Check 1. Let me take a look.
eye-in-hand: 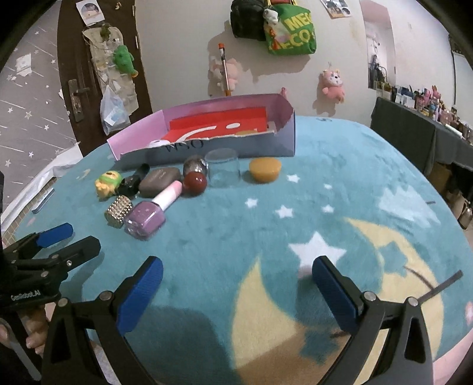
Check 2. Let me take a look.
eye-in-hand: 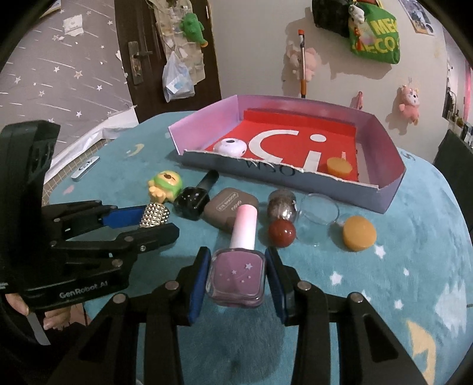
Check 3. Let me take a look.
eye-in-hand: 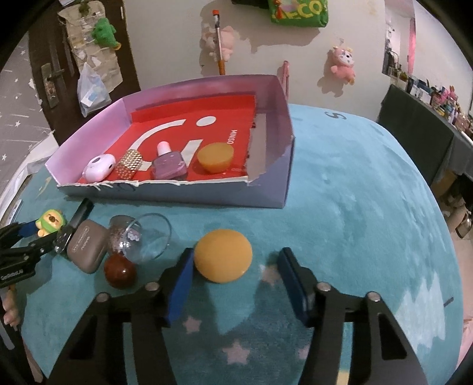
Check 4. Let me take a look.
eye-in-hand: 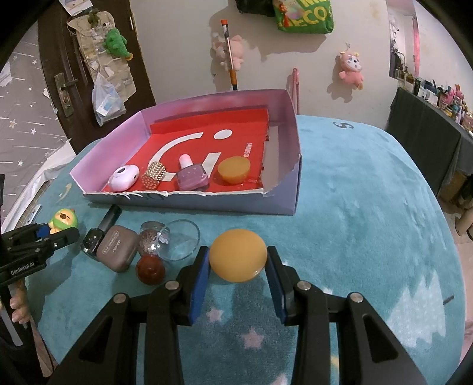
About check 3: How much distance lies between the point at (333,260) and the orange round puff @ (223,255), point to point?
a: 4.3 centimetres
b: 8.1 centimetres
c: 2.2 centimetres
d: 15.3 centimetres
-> b
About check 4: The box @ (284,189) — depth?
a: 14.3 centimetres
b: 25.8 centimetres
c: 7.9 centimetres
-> a
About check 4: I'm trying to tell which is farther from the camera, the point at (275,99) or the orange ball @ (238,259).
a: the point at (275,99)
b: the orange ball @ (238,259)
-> a
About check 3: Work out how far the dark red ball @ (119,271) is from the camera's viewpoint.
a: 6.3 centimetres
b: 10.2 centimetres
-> b
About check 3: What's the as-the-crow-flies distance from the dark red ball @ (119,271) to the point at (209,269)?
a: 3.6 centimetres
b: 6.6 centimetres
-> b
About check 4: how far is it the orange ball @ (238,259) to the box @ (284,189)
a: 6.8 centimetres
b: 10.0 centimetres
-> a
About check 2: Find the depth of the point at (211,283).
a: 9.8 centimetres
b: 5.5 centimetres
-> a
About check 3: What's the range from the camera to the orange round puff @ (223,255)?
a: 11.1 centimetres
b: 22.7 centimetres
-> a
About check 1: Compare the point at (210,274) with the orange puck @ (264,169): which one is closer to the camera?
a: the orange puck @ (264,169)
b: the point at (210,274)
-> b
